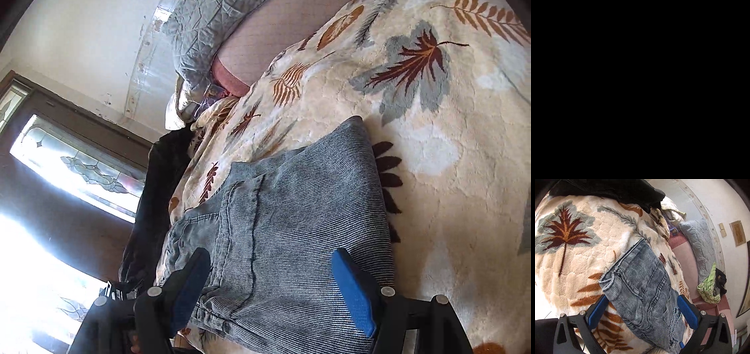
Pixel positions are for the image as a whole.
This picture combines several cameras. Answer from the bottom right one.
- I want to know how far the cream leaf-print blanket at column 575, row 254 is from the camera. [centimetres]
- About 9 cm
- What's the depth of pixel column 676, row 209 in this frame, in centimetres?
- About 51 cm
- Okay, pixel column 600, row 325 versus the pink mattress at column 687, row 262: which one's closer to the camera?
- Pixel column 600, row 325
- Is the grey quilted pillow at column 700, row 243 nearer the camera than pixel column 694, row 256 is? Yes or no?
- Yes
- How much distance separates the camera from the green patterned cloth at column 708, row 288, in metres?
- About 0.58 m
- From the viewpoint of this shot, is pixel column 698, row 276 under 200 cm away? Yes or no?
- Yes
